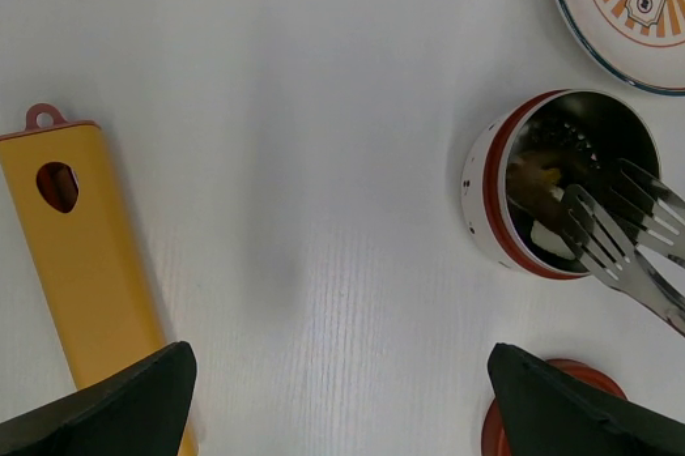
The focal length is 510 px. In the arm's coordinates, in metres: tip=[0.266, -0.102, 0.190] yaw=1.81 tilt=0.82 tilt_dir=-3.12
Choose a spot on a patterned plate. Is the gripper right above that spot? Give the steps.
Patterned plate: pixel (645, 26)
Going straight down, the gripper lands at: (285, 302)
Gap right in the image ≈ 0.249 m
Gap up in the image ≈ 0.194 m
Image right, in the arm's axes = (cos(yaw), sin(yaw)) = (cos(1.81), sin(1.81)) = (-0.237, 0.972)
Image up, in the arm's axes = (-sin(yaw), cos(yaw)) = (-0.972, -0.237)
Move = gap right × image right + gap up × image up = 0.249 × (-0.237, 0.972) + 0.194 × (-0.972, -0.237) = (-0.248, 0.196) m
Goal = tip + move = (0.266, -0.102) + (-0.248, 0.196) = (0.018, 0.094) m
Distance to move = √((-0.248)² + 0.196²) = 0.316 m
Lined up (within 0.02 m)? 0.316 ≥ 0.02, so no
